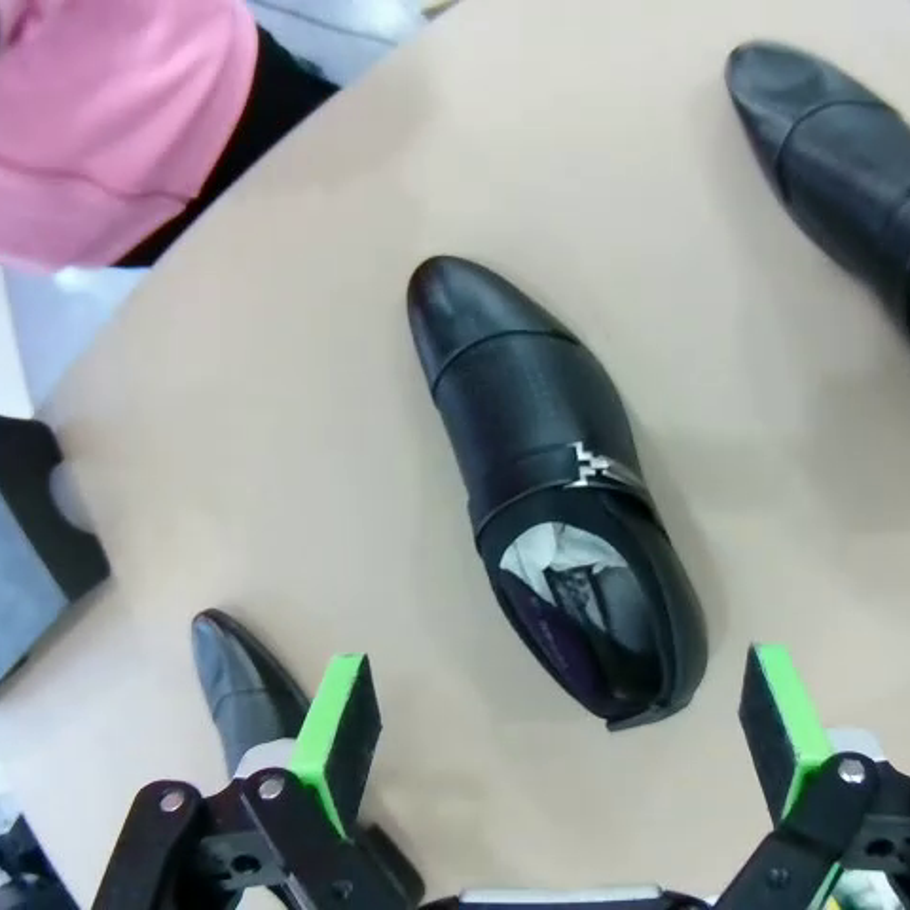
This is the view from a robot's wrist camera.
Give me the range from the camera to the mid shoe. 0.302 m.
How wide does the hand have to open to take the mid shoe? 0.087 m.
